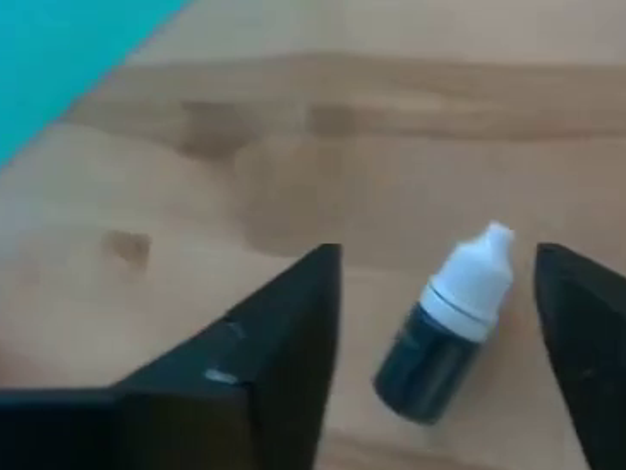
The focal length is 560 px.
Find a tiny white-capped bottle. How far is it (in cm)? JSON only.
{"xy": [451, 321], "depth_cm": 12.4}
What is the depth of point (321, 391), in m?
0.087
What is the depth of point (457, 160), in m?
0.145
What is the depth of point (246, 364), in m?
0.062
